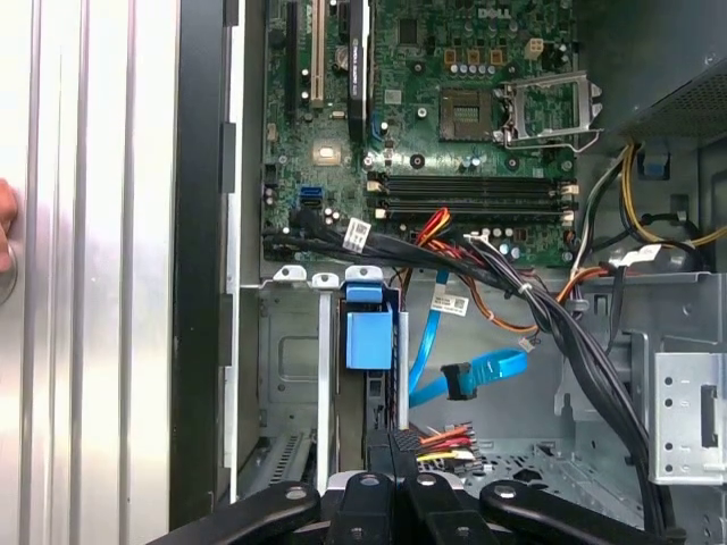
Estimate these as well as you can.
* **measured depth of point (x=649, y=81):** 27.7 cm.
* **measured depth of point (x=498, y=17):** 35.7 cm.
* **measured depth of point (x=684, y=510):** 22.8 cm.
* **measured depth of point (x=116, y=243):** 36.9 cm.
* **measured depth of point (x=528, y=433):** 36.4 cm.
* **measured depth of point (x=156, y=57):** 37.3 cm.
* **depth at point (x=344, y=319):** 21.3 cm.
